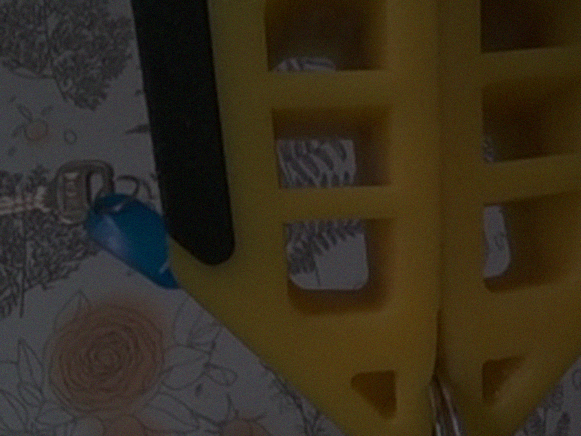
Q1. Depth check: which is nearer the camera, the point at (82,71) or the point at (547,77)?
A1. The point at (547,77)

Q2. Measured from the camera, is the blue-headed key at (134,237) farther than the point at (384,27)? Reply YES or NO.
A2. YES

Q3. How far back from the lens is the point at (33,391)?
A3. 30.7 cm

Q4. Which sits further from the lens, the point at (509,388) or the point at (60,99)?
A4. The point at (60,99)

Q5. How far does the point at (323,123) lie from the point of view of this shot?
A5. 8.4 cm

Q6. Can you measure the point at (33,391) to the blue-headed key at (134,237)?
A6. 6.1 cm

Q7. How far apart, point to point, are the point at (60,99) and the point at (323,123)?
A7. 29.1 cm

